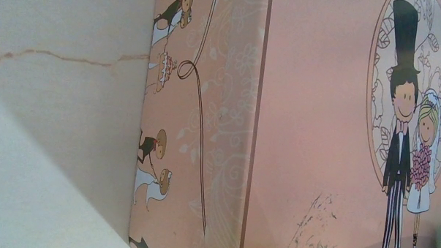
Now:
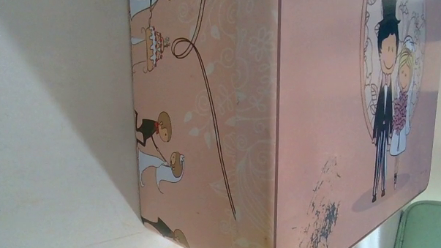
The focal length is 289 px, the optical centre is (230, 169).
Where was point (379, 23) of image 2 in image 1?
[392, 68]
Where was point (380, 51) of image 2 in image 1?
[394, 96]
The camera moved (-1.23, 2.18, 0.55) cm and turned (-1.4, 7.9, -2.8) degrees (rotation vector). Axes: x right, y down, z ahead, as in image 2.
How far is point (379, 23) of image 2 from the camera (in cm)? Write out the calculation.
In image 1: (392, 68)
Lens distortion: small
Corrected for the turn = (392, 68) rotated by (1.4, -7.9, 2.8) degrees = (349, 74)
Disparity in y = 74 - 23 = 51 px
Pixels from centre = 74 - 169 = -95 px
Depth = (focal length * move down - pixels from centre * move ahead) / disparity = (289 * 2.18 - (-95) * 0.55) / 51 = (630.02 - (-52.25)) / 51 = 682.27 / 51 = 13.4 cm
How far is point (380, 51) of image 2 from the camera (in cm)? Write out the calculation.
In image 1: (394, 96)
Lens distortion: small
Corrected for the turn = (394, 96) rotated by (1.4, -7.9, 2.8) degrees = (349, 100)
Disparity in y = 100 - 51 = 49 px
Pixels from centre = 100 - 169 = -69 px
Depth = (focal length * move down - pixels from centre * move ahead) / disparity = (289 * 2.18 - (-69) * 0.55) / 49 = (630.02 - (-37.95)) / 49 = 667.97 / 49 = 13.6 cm
